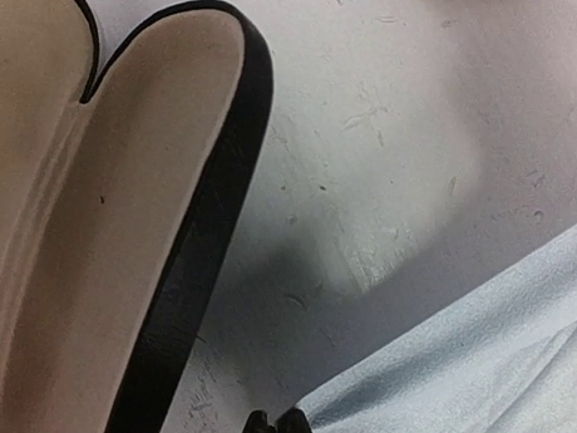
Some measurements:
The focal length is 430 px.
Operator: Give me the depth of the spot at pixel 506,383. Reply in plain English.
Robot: The estimated depth of the spot at pixel 506,383 from the camera is 10.9 centimetres.
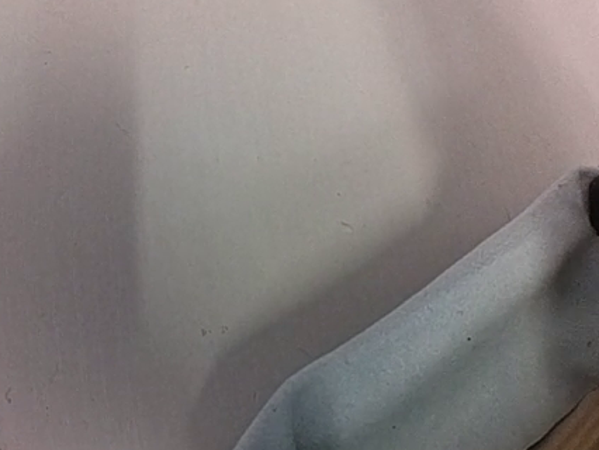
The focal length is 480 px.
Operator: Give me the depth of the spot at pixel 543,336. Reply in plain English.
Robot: The estimated depth of the spot at pixel 543,336 from the camera is 12.3 centimetres.
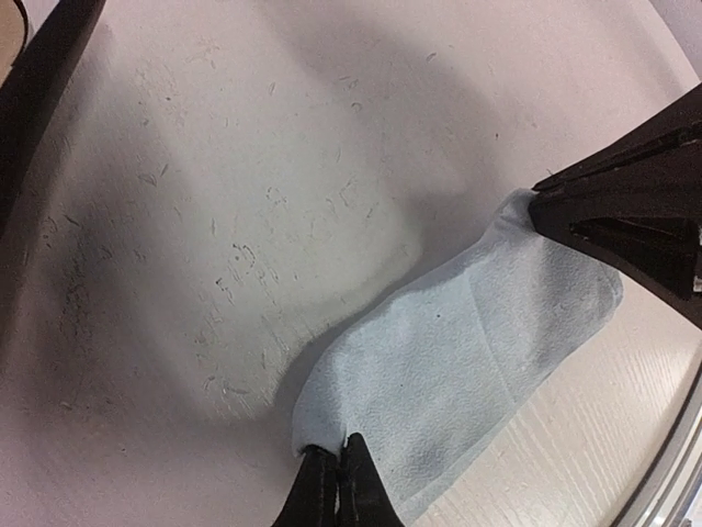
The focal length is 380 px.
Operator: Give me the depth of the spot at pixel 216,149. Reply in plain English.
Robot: The estimated depth of the spot at pixel 216,149 from the camera is 11.1 centimetres.
